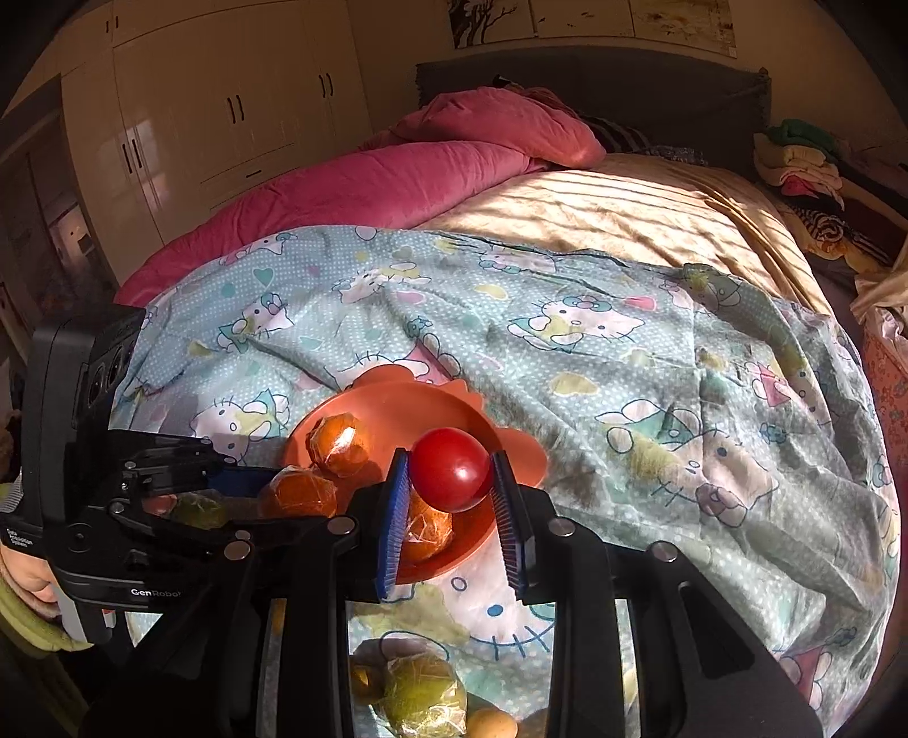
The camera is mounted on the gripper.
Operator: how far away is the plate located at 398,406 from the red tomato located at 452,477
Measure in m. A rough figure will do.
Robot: 0.15 m.
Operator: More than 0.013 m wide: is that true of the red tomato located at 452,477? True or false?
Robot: True.
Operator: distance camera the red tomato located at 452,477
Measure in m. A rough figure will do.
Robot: 0.11 m.
